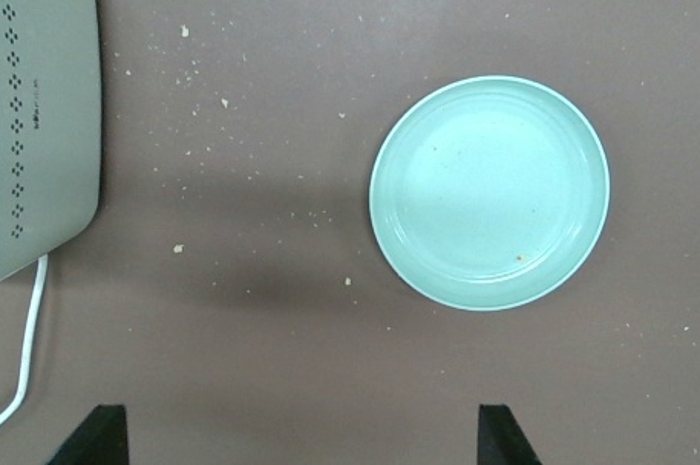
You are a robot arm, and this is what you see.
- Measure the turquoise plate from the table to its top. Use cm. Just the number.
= 1.6
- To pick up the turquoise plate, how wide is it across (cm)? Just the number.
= 20.1
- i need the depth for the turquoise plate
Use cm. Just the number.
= 51.1
